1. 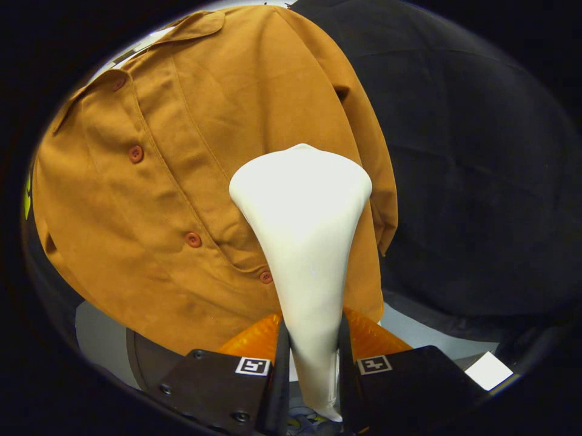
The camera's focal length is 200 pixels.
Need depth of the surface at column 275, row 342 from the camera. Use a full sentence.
The range from the camera to the surface at column 275, row 342 is 3.6 in.
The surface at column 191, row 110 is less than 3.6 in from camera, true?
no
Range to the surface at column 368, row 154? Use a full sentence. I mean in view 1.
Measured from the camera, the surface at column 368, row 154 is 7.9 in away.
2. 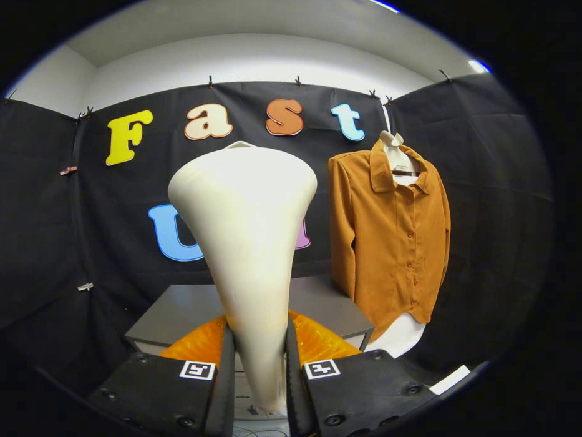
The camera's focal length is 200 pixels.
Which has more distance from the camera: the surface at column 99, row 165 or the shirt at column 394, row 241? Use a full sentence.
From the camera's viewpoint, the farther of the shirt at column 394, row 241 and the surface at column 99, row 165 is the surface at column 99, row 165.
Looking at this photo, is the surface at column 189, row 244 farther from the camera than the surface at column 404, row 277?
yes
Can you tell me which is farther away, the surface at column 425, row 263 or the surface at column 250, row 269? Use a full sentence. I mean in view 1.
Seen from the camera, of the surface at column 425, row 263 and the surface at column 250, row 269 the further one is the surface at column 425, row 263.
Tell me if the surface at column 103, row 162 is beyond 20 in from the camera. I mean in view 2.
yes
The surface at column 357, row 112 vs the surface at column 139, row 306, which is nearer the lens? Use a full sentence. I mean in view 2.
Between the surface at column 357, row 112 and the surface at column 139, row 306, the one closer to the camera is the surface at column 139, row 306.
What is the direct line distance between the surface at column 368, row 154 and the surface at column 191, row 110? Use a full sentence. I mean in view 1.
The direct distance between the surface at column 368, row 154 and the surface at column 191, row 110 works out to 7.2 in.
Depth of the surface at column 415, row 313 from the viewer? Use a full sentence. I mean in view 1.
The camera is separated from the surface at column 415, row 313 by 29.6 in.
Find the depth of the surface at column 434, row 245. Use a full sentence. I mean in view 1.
The estimated depth of the surface at column 434, row 245 from the camera is 20.6 in.
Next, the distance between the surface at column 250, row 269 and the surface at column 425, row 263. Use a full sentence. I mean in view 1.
In the real scene, the surface at column 250, row 269 and the surface at column 425, row 263 are separated by 26.7 in, point to point.
